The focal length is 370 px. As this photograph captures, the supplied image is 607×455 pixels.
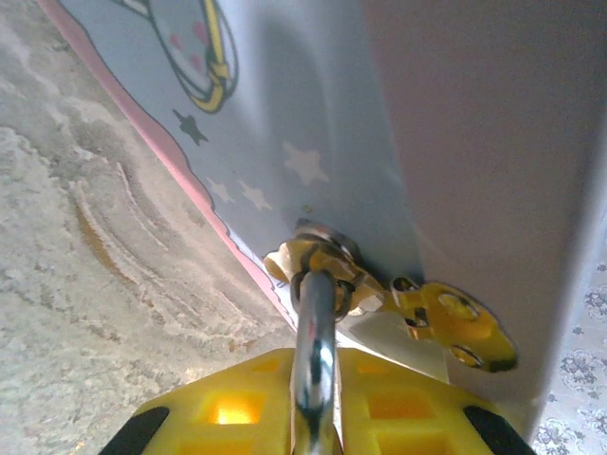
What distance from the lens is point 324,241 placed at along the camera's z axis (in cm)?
6.8

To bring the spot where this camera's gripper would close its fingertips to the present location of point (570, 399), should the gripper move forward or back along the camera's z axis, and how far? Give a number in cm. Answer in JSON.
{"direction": "forward", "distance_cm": 47.0}

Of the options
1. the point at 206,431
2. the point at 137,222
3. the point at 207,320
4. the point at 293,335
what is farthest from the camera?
the point at 293,335

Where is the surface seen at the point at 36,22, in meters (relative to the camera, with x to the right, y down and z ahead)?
(-0.045, -0.034, 0.061)

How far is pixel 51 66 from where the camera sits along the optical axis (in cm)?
6.4

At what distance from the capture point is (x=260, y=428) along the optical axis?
0.06m

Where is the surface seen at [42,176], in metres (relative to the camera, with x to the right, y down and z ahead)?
(-0.049, -0.010, 0.068)

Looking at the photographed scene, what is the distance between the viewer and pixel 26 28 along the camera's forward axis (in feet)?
0.20

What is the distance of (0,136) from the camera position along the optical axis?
62 millimetres

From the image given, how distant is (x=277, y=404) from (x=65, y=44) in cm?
7.3

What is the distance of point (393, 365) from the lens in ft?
0.26

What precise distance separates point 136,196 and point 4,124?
26 mm

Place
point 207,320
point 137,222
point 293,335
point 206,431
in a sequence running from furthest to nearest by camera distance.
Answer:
point 293,335 > point 207,320 > point 137,222 > point 206,431

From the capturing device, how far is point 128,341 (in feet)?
0.30

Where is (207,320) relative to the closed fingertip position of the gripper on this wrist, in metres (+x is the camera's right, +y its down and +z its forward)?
(-0.031, -0.008, 0.016)

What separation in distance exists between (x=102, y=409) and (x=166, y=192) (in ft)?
0.18

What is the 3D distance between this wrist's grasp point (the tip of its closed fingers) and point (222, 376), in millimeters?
27

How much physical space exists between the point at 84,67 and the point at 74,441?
0.09m

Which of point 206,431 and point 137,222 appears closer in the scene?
point 206,431

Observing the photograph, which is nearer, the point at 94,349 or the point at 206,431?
the point at 206,431

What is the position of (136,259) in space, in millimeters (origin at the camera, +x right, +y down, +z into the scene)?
(-40, 7, 87)

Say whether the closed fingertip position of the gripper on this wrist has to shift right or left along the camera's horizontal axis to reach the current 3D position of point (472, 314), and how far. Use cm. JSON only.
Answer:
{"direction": "right", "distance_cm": 2.1}

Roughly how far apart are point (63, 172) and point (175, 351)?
5.7 centimetres

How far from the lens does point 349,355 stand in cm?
8.3

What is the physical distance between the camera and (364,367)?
7.8cm
